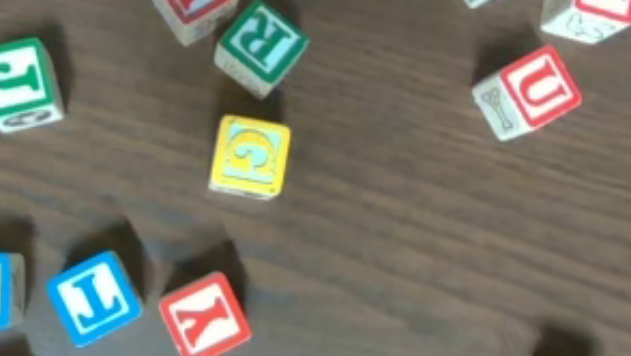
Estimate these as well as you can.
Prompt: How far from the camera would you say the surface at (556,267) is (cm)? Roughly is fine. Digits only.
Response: 35

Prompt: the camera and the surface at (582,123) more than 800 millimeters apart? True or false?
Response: false

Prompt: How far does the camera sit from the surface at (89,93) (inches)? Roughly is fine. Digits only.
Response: 12

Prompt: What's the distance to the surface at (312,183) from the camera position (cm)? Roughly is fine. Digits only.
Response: 33

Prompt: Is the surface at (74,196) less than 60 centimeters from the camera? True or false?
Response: true

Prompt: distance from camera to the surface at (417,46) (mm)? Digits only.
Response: 346

